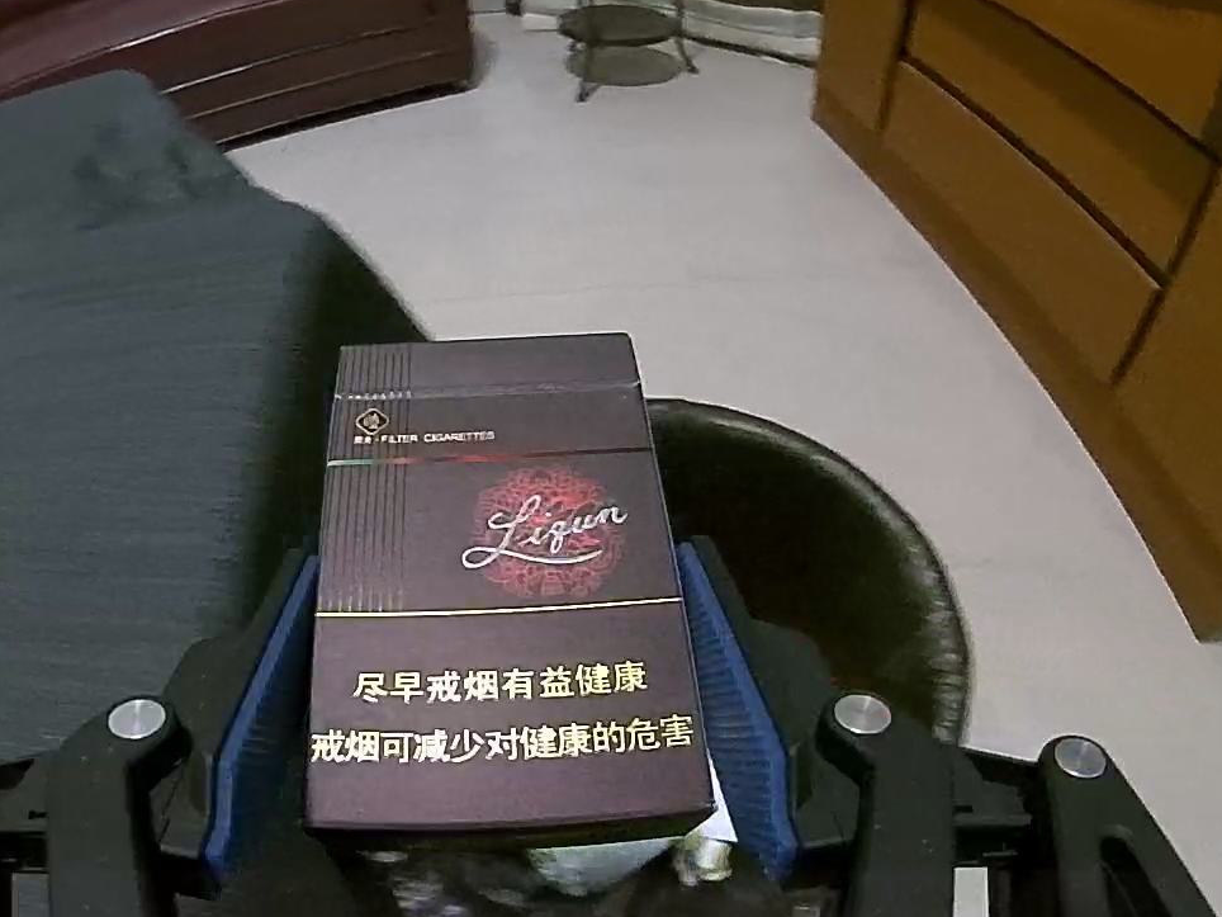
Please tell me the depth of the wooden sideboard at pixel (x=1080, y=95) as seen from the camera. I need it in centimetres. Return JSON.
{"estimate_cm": 74.8}

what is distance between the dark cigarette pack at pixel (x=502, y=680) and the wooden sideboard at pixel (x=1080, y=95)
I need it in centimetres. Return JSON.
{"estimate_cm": 106.9}

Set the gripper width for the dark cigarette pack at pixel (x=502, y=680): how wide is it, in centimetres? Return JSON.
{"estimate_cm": 5.1}

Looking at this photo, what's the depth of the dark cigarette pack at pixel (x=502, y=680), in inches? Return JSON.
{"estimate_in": 3.8}

